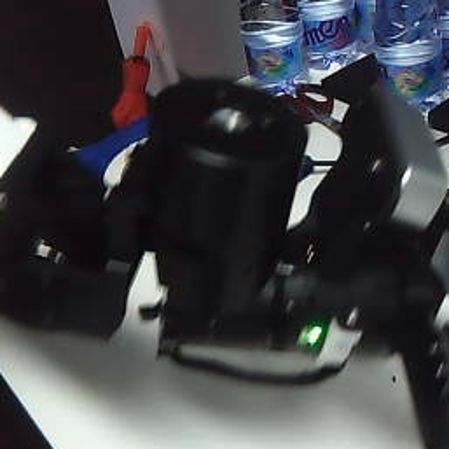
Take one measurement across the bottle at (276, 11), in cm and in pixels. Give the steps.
True size ≈ 6.0 cm
Edge pixels: (240, 15), (297, 10)
Size in the image = √((297 − 240)² + (15 − 10)²) = 57 px
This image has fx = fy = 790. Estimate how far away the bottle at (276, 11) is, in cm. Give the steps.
Depth = focal length × true size / size in the image = 790 × 6.0 / 57 = 83.2 cm
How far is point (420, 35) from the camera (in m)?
0.761
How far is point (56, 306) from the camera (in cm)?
35.4
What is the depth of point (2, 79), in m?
2.711
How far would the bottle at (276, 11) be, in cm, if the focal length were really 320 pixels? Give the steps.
Depth = focal length × true size / size in the image = 320 × 6.0 / 57 = 33.7 cm
